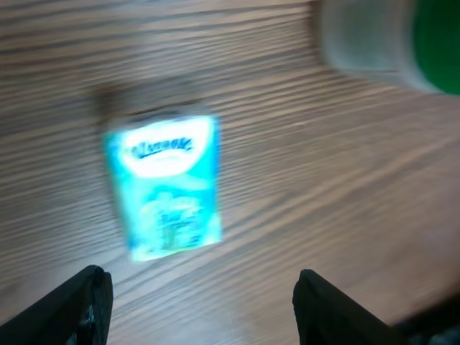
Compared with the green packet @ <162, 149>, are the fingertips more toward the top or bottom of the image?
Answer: bottom
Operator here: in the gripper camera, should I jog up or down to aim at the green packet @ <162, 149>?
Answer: up
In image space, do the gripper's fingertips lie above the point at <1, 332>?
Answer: yes
